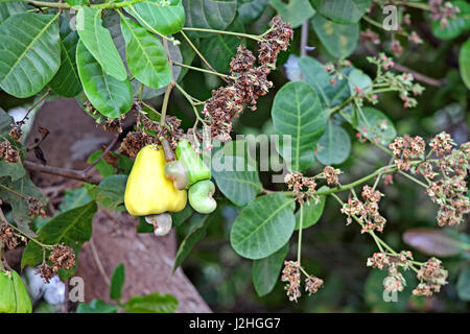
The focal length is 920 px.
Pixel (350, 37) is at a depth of 121.9 cm.
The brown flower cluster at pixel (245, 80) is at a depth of 81.1 cm.
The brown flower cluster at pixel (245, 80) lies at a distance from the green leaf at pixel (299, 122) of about 18.5 cm.
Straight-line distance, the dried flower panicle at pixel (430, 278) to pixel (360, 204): 10.6 cm.
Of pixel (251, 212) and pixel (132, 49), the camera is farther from pixel (251, 212).
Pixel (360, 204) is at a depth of 85.6 cm.
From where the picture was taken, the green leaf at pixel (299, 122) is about 98.4 cm away.
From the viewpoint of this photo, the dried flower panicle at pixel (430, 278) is 88.7 cm away.
